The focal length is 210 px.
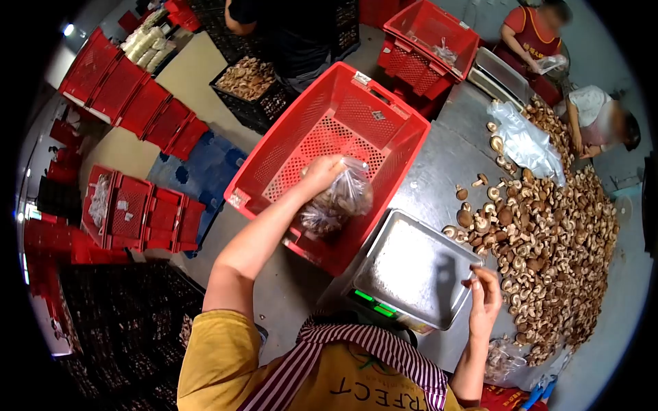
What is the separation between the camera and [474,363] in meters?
0.254

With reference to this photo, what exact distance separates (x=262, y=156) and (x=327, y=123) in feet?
1.415

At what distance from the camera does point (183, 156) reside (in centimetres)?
153.3

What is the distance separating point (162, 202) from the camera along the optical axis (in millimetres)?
970

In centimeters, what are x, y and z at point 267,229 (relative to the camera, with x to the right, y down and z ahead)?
(-13.3, 4.5, 38.5)

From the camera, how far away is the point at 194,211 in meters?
1.374

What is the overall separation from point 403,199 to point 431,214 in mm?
110

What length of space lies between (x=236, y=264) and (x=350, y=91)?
2.361 feet

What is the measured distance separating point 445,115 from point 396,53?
0.403 meters

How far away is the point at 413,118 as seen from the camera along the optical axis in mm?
682

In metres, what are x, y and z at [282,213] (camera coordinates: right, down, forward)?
(-0.108, 0.015, 0.404)

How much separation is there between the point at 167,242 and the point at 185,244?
0.236 meters

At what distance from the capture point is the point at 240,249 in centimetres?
34.3

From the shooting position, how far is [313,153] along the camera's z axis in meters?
0.946

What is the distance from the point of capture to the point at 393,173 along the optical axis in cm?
73.6

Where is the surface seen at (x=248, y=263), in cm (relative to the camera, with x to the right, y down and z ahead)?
(-16.1, 10.6, 35.1)

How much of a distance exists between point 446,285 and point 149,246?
1505 mm

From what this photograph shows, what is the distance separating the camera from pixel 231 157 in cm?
153.2
